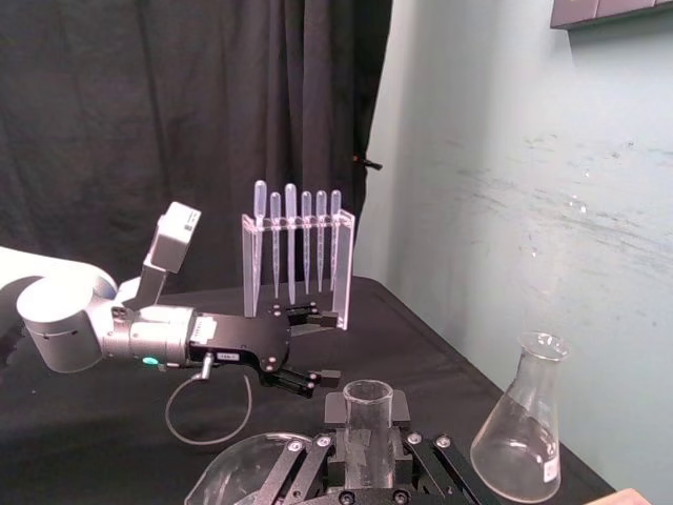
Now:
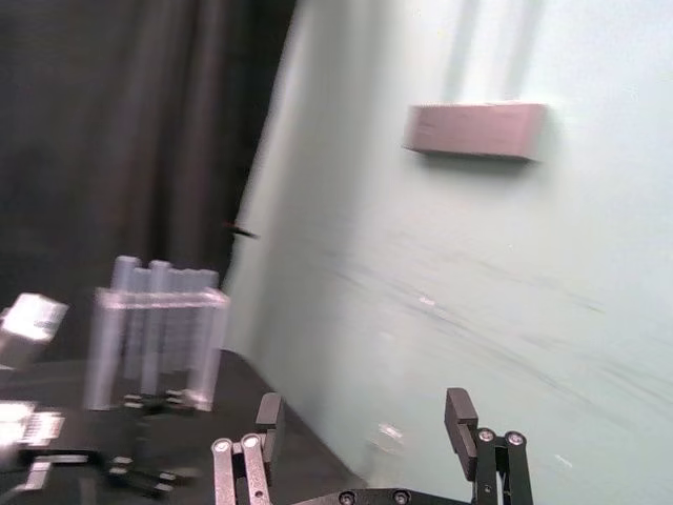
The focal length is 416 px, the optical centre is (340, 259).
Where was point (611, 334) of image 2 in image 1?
out of view
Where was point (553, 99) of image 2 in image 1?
out of view
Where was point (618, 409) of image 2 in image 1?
out of view
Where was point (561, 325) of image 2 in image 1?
out of view
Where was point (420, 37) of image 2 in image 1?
out of view
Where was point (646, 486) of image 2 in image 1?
out of view
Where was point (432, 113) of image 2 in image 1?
out of view
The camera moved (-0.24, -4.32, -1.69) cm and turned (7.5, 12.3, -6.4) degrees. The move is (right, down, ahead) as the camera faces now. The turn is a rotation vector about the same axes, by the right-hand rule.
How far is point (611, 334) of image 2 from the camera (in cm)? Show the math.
In image 1: out of view, so can't triangulate
Depth ≈ 58.2 cm
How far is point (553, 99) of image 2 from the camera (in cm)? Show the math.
In image 1: out of view, so can't triangulate
Depth ≈ 68.2 cm
